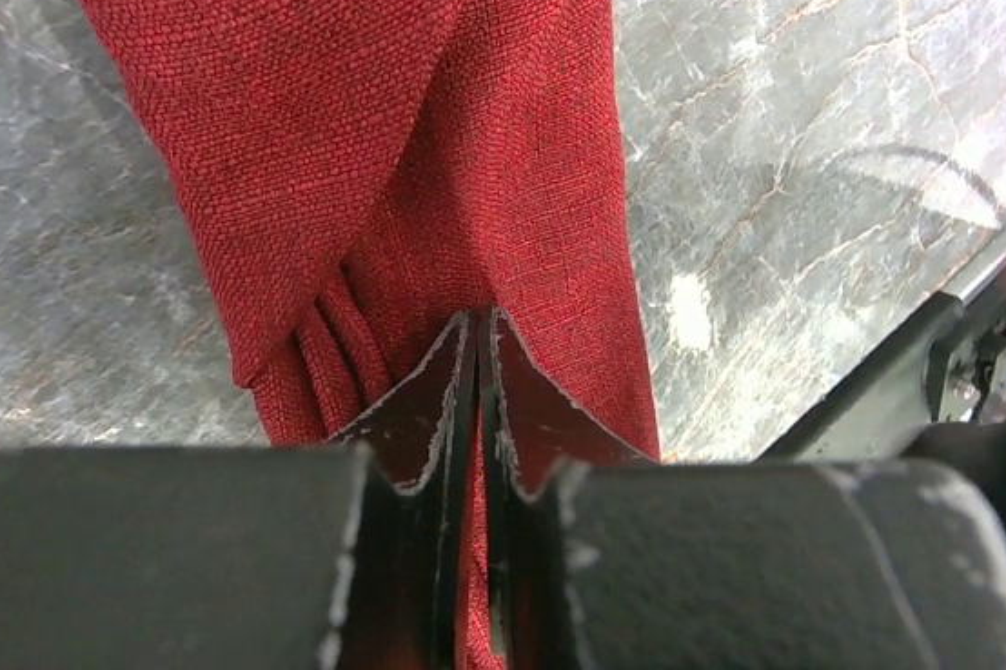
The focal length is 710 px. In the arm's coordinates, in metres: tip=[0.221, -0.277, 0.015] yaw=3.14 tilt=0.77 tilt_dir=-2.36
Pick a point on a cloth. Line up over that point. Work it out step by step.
Cloth: pixel (347, 2)
Where the gripper would land: (451, 308)
Offset right in the picture ≈ -0.029 m
Offset up in the picture ≈ 0.065 m
Picture right, in the arm's axes = (cos(yaw), sin(yaw)) = (cos(3.14), sin(3.14)) = (-1.000, 0.002)
Picture up, in the arm's axes = (-sin(yaw), cos(yaw)) = (-0.002, -1.000)
Move = offset right * picture right + offset up * picture up = -0.029 * (-1.000, 0.002) + 0.065 * (-0.002, -1.000) = (0.029, -0.065) m
Target = tip + move = (0.221, -0.277) + (0.029, -0.065) = (0.250, -0.342) m
Length of the move = sqrt(0.029^2 + (-0.065)^2) = 0.071 m
Lined up to begin with (within 0.02 m)? 0.071 >= 0.02, so no
